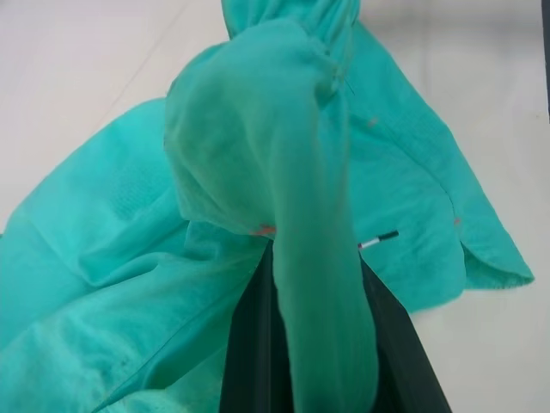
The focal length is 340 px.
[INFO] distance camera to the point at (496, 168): 10 in.
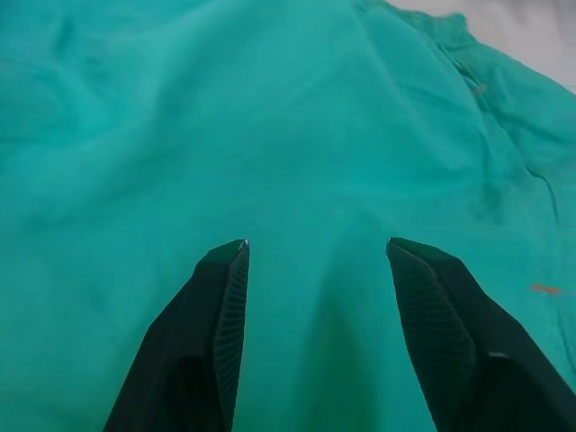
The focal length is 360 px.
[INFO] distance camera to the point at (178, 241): 5 in.
